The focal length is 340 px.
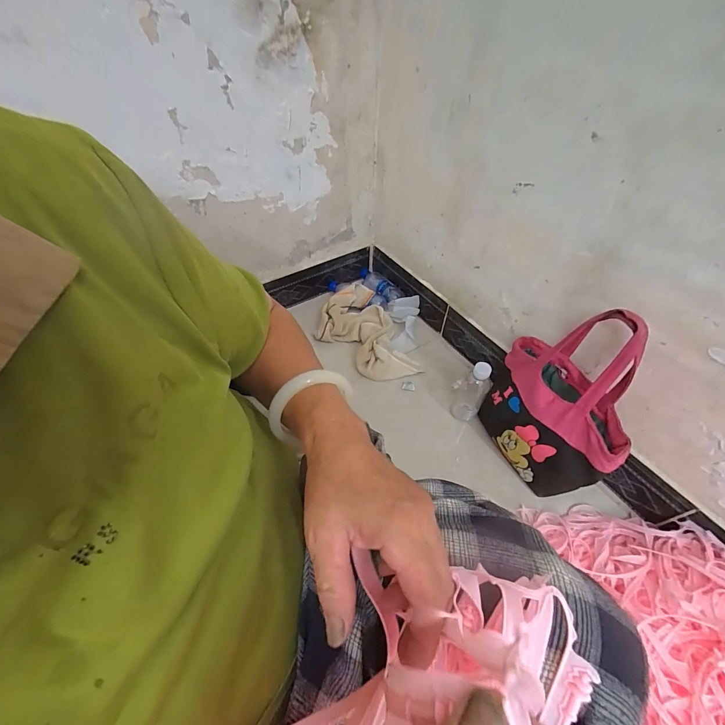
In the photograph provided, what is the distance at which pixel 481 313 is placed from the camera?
79.2 cm

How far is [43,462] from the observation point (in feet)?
0.458

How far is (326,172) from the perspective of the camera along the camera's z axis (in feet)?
2.651

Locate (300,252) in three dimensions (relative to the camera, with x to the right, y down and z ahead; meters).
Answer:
(-0.165, -0.292, 0.900)

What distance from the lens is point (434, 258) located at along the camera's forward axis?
84.4 cm

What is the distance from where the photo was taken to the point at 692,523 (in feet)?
1.847

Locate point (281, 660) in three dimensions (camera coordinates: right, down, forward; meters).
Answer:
(-0.054, 0.199, 0.224)

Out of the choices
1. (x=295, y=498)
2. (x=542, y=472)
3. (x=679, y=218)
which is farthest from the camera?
(x=542, y=472)

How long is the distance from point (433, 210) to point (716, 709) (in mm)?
912

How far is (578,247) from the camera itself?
0.537 m

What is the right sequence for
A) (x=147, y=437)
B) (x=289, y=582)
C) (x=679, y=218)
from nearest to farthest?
(x=147, y=437), (x=289, y=582), (x=679, y=218)

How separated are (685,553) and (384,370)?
2.059ft

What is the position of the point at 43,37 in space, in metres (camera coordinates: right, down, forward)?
(-0.446, -0.455, 0.474)

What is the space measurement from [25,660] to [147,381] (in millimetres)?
114

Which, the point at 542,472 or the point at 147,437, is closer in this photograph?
the point at 147,437

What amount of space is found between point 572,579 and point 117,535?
0.270 metres

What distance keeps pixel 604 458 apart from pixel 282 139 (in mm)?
841

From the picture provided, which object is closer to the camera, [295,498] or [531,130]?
[295,498]

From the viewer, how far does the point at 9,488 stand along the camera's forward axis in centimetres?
13.3

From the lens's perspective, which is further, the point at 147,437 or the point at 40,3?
the point at 40,3

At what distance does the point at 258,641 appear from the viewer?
214 millimetres

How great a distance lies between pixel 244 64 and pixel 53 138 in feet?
1.967

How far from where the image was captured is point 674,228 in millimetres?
433
